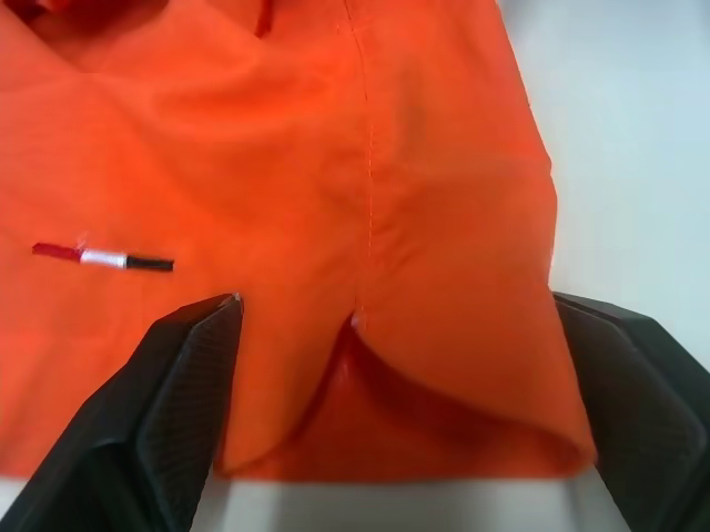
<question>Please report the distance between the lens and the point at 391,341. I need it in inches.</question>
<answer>3.3 in.</answer>
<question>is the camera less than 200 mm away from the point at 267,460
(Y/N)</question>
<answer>Y.</answer>
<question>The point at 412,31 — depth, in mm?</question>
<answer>112 mm.</answer>
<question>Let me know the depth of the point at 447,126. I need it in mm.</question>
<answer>100 mm.</answer>
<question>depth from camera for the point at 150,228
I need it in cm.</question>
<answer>11.4 cm.</answer>
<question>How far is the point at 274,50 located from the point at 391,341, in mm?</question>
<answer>93 mm.</answer>
